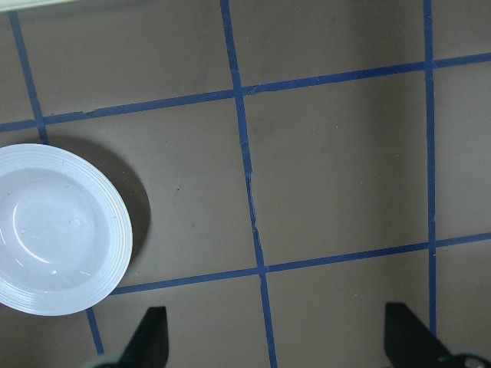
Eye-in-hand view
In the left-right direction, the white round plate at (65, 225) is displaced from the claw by 9.7 inches to the left.
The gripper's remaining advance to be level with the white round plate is 11.8 inches.
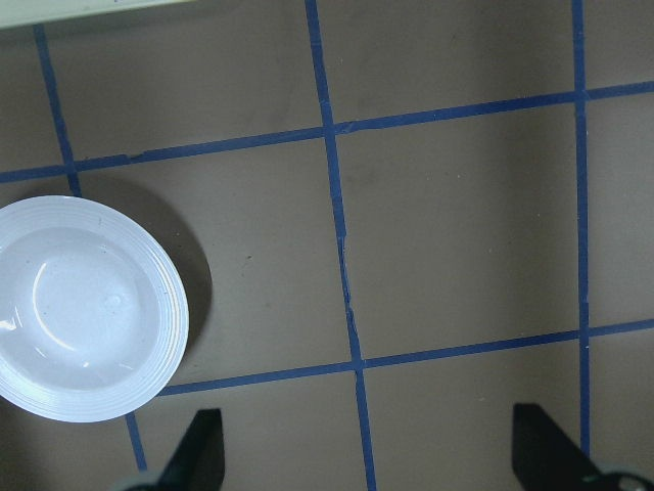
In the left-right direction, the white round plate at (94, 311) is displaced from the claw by 9.6 inches to the left.
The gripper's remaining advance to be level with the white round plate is 12.1 inches.
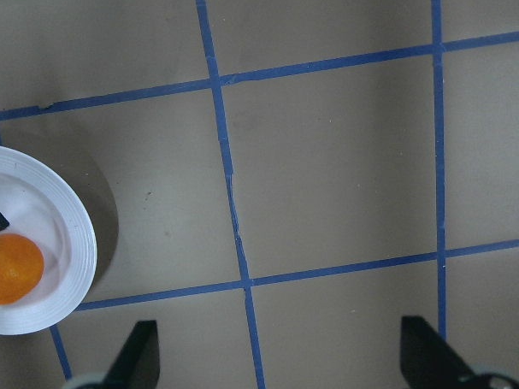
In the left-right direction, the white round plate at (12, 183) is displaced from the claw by 10.5 inches to the left.
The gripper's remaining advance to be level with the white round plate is 10.7 inches.
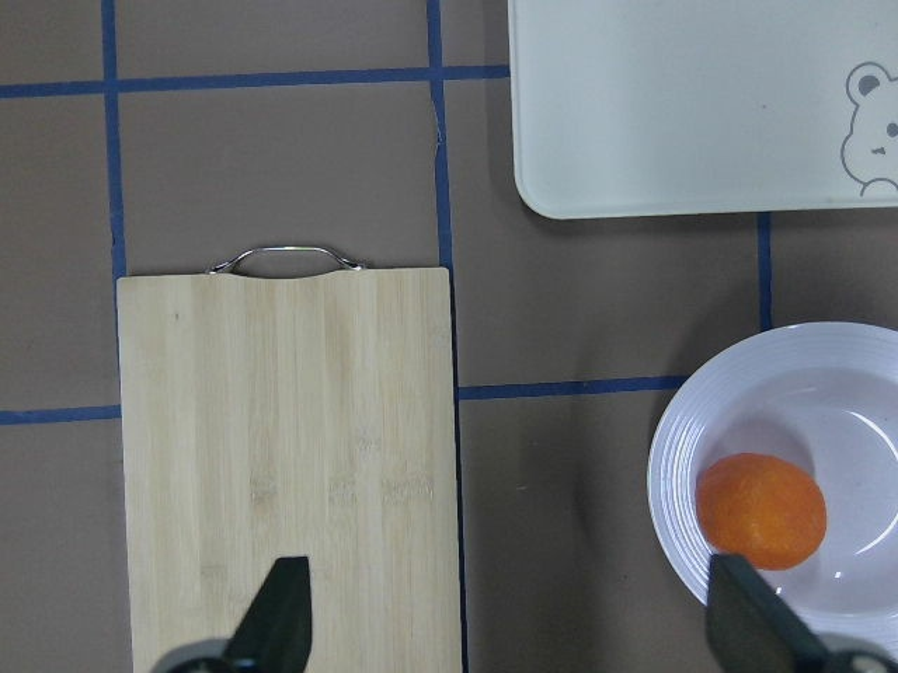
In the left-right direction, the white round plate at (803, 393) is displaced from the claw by 9.4 inches to the right.
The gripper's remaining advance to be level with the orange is 10.3 inches.
